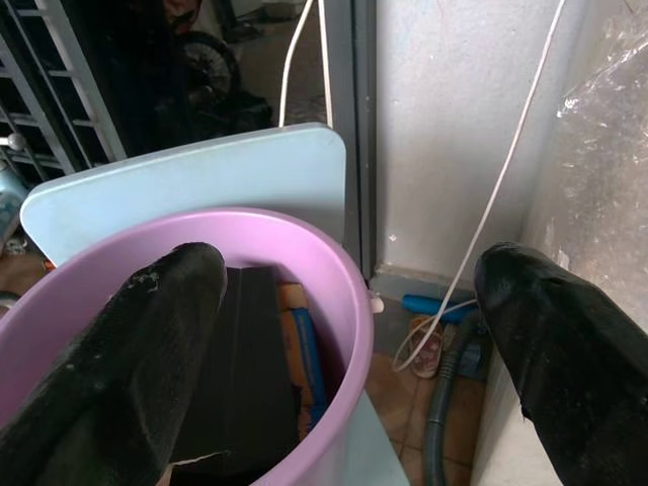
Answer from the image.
| the point at (442, 94)/the point at (225, 221) farther from lens | The point at (442, 94). |
| estimated depth of the point at (399, 232) | 102 cm. |
| depth of the point at (120, 123) | 112 cm. |
